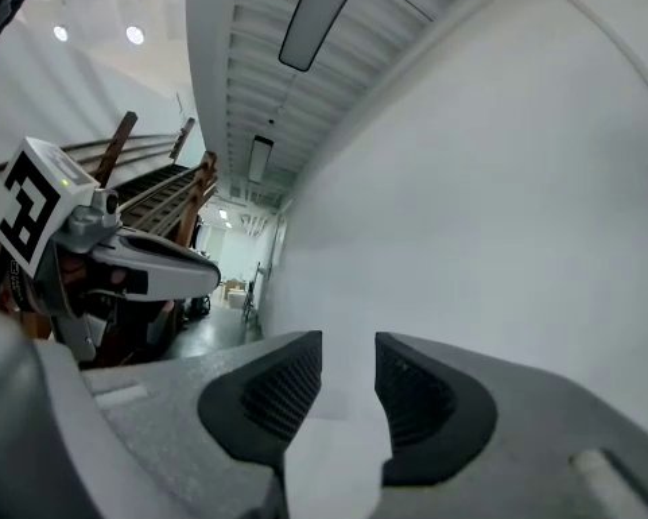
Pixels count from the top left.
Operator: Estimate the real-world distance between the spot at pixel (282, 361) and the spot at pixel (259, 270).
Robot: 3.95 m
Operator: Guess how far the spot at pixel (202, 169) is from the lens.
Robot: 2.24 m
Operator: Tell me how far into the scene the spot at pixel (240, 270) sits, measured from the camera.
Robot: 4.36 m
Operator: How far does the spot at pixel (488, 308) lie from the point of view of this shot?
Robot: 0.37 m
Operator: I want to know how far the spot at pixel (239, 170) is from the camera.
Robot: 3.18 m
